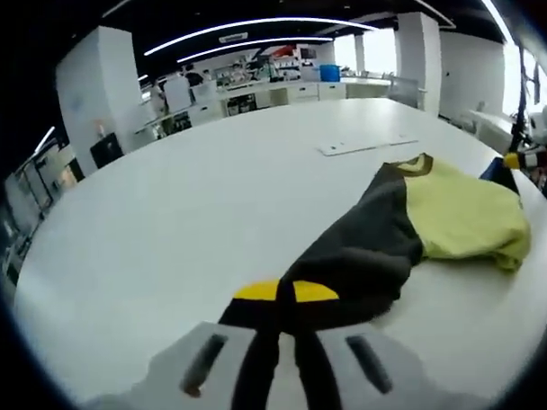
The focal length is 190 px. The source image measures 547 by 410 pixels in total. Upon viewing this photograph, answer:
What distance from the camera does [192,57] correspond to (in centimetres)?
429.5

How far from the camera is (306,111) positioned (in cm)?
69.5

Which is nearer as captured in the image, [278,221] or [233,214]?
[278,221]

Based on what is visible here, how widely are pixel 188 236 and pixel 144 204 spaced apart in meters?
0.195

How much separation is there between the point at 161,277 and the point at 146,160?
583 millimetres

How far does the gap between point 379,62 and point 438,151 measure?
5737 millimetres

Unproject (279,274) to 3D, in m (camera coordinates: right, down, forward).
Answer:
(0.006, 0.075, 0.194)

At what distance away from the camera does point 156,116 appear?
181.8cm

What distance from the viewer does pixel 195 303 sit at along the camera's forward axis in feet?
0.583

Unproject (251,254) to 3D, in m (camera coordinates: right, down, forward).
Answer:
(-0.027, 0.059, 0.221)

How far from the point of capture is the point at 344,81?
2.118 m

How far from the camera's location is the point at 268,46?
461.5 centimetres

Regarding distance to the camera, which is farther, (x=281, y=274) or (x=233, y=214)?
(x=233, y=214)

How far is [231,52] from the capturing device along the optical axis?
4565mm

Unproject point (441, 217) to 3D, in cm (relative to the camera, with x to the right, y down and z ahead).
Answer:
(23.3, 1.9, 18.8)

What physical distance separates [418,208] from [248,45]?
676.4cm

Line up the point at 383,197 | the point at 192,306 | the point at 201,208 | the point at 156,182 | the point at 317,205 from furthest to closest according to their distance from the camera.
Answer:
the point at 156,182, the point at 201,208, the point at 317,205, the point at 383,197, the point at 192,306

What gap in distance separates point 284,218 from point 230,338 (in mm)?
206

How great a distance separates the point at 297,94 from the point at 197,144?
6.121ft

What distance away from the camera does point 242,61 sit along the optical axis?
484.3 cm

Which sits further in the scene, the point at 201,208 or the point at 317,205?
the point at 201,208

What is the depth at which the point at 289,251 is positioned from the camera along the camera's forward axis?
0.217 m

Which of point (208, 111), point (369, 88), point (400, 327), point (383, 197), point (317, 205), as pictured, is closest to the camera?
point (400, 327)
